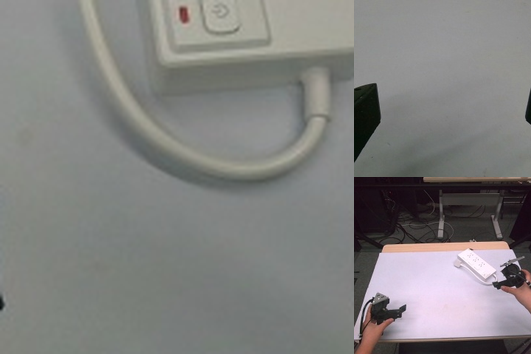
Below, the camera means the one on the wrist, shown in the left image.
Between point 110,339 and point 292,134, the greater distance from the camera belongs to point 292,134.
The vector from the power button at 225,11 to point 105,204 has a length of 84 millimetres.
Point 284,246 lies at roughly 216 millimetres from the camera.
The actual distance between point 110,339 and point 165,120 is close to 85 millimetres.
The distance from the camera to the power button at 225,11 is 211 millimetres.
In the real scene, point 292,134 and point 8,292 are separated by 125 millimetres, point to point.
